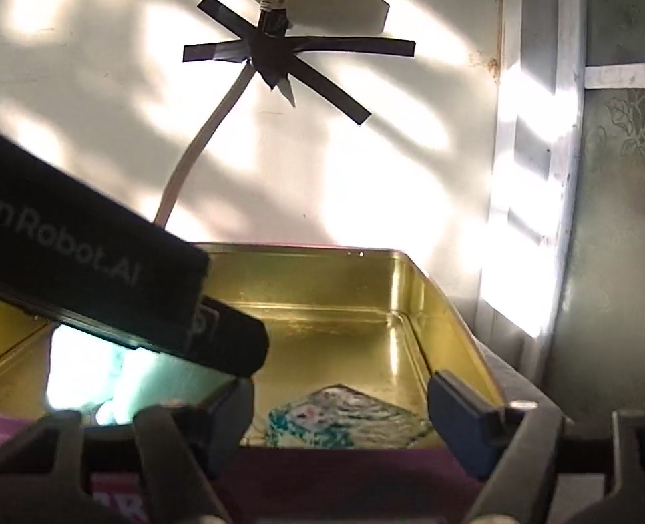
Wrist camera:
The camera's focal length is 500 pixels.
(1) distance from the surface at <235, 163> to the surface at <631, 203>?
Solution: ~38.0 cm
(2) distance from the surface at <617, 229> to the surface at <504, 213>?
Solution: ~14.1 cm
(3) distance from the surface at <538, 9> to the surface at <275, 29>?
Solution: ~27.7 cm
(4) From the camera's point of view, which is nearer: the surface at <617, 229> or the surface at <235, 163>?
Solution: The surface at <617, 229> is in front.
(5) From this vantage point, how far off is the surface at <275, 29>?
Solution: It's 45.6 cm away.
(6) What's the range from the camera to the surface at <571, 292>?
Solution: Estimated at 47.4 cm.
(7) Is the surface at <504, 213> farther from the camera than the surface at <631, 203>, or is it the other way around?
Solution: The farther one is the surface at <504, 213>.
